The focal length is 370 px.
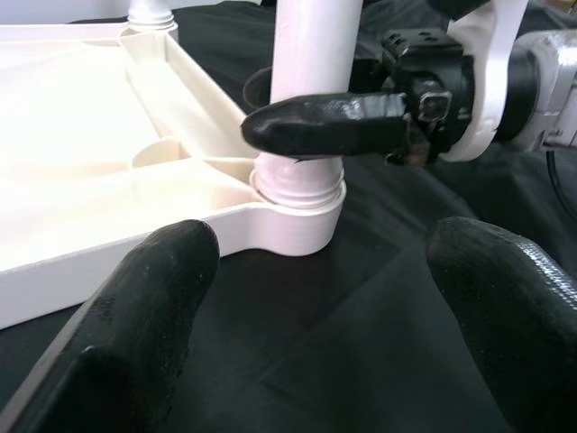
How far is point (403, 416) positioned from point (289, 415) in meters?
0.050

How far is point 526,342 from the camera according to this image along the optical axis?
0.211 ft

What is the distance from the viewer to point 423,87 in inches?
5.97

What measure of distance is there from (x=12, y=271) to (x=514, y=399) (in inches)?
6.97

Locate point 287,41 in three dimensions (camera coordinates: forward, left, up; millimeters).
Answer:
(161, 2, 78)

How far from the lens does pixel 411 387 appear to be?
17.1 cm

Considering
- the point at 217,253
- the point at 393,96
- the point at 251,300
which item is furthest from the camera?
the point at 251,300

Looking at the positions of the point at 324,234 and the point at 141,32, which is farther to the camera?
the point at 141,32

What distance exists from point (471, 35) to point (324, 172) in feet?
0.294

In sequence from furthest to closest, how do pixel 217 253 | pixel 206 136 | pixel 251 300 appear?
pixel 206 136 > pixel 251 300 > pixel 217 253

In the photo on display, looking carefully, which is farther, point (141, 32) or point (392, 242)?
point (141, 32)

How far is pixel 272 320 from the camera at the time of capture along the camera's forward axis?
19.5 centimetres

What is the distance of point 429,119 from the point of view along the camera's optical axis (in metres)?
0.153

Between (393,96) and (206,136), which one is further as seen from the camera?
(206,136)

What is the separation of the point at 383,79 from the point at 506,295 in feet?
0.511

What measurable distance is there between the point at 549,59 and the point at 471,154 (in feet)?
0.181

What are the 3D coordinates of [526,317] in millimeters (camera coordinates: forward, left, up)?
(64, -41, -17)

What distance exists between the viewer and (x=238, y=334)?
0.187 m

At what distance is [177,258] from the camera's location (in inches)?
3.04

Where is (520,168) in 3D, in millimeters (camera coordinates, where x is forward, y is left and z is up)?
(328, -205, 45)

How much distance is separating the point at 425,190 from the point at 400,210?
37 millimetres

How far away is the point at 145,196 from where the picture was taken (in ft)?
0.646

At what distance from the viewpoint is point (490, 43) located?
0.144m
